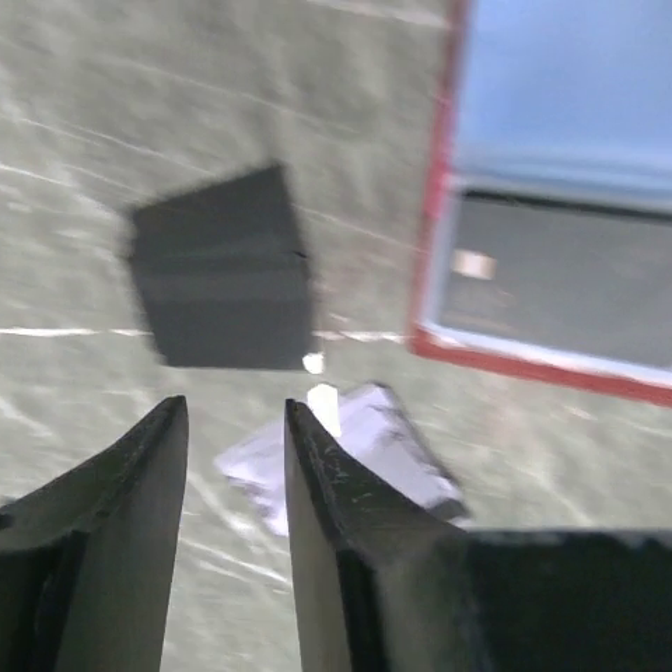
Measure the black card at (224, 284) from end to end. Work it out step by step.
Actual size ~ 8.6 cm
Endpoints: (197, 189), (249, 368)
Apparent size = sqrt((249 - 197)**2 + (368 - 189)**2) = 186 px
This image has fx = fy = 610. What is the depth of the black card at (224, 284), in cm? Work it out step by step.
Depth = focal length * actual size / apparent size = 610 * 8.6 / 186 = 28.2 cm
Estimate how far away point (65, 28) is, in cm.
26.7
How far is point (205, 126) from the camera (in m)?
0.258
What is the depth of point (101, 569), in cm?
6.5
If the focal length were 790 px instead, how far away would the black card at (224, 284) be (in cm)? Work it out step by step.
Depth = focal length * actual size / apparent size = 790 * 8.6 / 186 = 36.5 cm
